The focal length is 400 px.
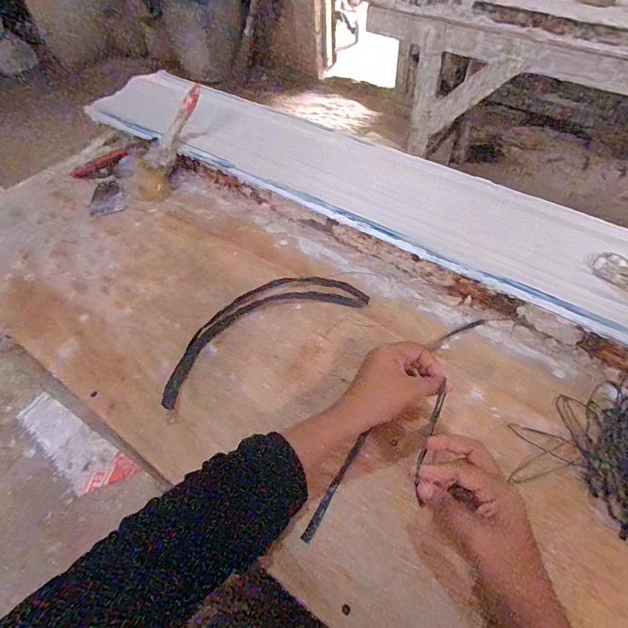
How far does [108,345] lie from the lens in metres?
0.513

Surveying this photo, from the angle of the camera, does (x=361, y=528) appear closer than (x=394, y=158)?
Yes

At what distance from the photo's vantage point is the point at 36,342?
53.3 cm

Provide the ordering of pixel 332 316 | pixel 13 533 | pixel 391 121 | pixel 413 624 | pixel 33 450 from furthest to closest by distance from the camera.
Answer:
1. pixel 391 121
2. pixel 33 450
3. pixel 13 533
4. pixel 332 316
5. pixel 413 624

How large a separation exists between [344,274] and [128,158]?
1.514ft

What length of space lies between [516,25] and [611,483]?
1.245 m

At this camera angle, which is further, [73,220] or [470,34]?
[470,34]

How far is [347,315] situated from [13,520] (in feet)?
4.035

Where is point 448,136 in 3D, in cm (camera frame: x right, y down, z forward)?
(69.6, -91.9, 207.8)

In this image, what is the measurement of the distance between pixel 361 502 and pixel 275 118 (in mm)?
652

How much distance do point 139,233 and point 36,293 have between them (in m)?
0.169

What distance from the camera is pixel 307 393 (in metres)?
0.474

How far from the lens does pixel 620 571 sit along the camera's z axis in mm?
359

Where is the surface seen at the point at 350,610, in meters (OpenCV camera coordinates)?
(0.032, 0.259, 0.351)

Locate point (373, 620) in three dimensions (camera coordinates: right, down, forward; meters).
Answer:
(0.051, 0.265, 0.348)

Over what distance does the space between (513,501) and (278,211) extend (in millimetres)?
519

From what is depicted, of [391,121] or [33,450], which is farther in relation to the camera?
[391,121]

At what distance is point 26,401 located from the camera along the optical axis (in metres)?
1.362

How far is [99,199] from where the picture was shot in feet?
2.314

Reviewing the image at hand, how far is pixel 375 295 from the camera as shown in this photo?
557 mm

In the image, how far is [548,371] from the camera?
0.478 metres

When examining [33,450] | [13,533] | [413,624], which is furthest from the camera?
[33,450]

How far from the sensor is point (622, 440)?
419 millimetres
